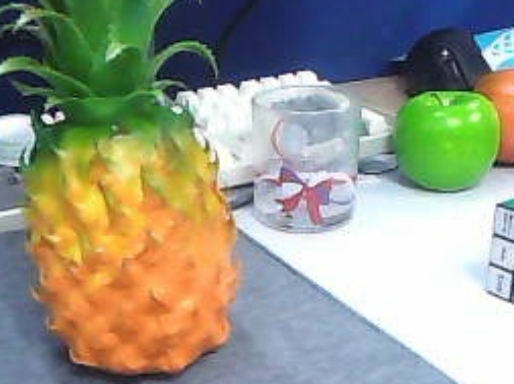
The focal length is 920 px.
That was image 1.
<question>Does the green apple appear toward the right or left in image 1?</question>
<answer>Right</answer>
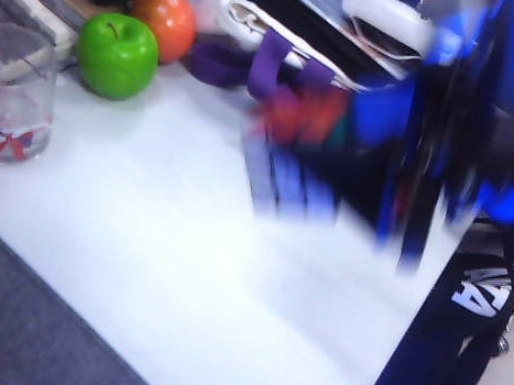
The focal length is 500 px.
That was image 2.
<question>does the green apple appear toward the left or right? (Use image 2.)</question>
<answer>Left</answer>
